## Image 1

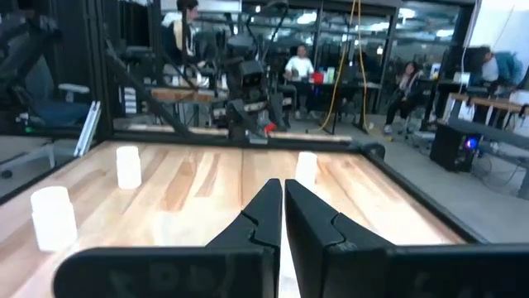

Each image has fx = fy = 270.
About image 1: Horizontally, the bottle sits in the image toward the left.
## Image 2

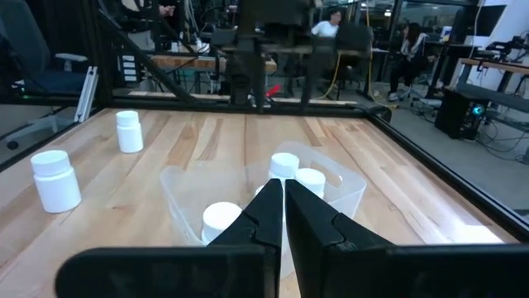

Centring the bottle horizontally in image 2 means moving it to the right.
